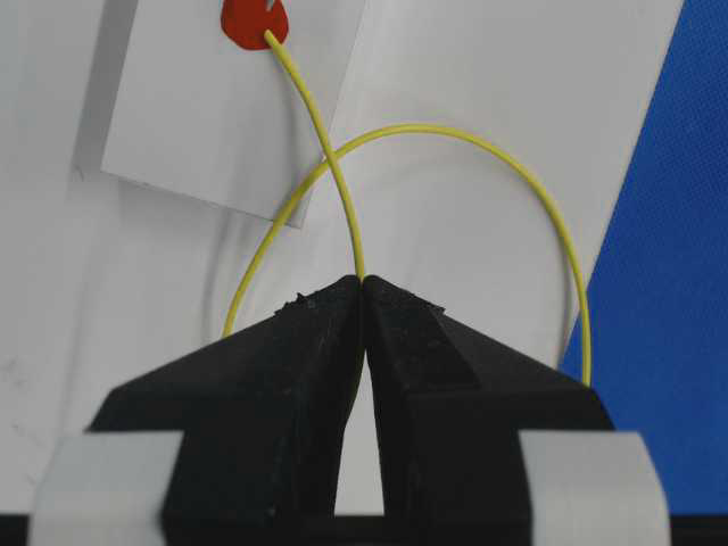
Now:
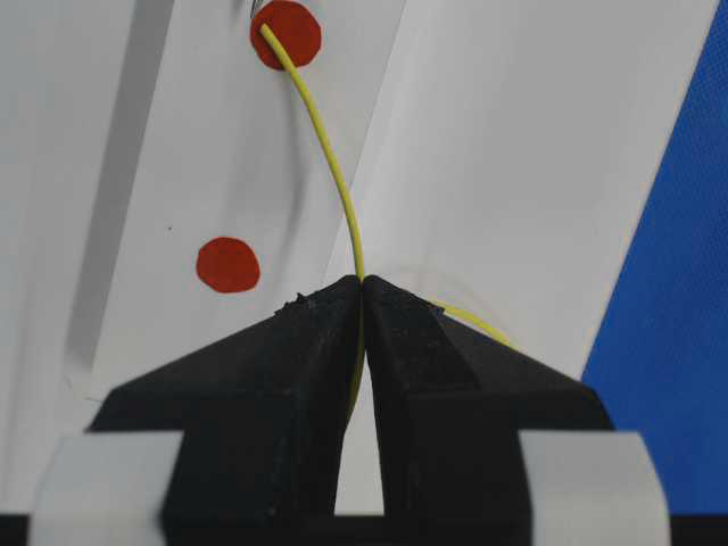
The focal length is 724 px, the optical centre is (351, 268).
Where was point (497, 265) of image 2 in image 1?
[535, 46]
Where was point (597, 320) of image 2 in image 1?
[641, 111]
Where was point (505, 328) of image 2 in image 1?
[544, 118]
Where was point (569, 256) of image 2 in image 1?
[610, 38]
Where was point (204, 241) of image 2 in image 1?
out of view
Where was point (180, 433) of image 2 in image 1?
on the gripper
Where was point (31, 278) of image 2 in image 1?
[43, 51]
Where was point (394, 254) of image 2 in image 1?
[427, 31]
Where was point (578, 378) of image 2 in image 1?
[621, 177]
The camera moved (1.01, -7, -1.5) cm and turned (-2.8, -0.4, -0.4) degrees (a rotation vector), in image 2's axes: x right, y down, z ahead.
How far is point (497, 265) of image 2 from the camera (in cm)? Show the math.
Same point in image 1: (535, 46)
Lens distortion: small
Without the rotation = (535, 46) rotated by (2.8, 0.4, 0.4) degrees = (545, 8)
Disparity in y = 8 - 265 = -257 px
Pixels from centre = 8 - 268 = -260 px
Depth = (focal length · move down - pixels from centre · move ahead) / disparity = (724 · (-7) - (-260) · (-1.5)) / (-257) = (-5068 - 390) / (-257) = -5458 / (-257) = 21.2 cm
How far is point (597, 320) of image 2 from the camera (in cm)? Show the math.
Same point in image 1: (641, 111)
Lens distortion: small
Without the rotation = (641, 111) rotated by (2.8, 0.4, 0.4) degrees = (652, 75)
Disparity in y = 75 - 320 = -245 px
Pixels from centre = 75 - 268 = -193 px
Depth = (focal length · move down - pixels from centre · move ahead) / disparity = (724 · (-7) - (-193) · (-1.5)) / (-245) = (-5068 - 289.5) / (-245) = -5357.5 / (-245) = 21.9 cm
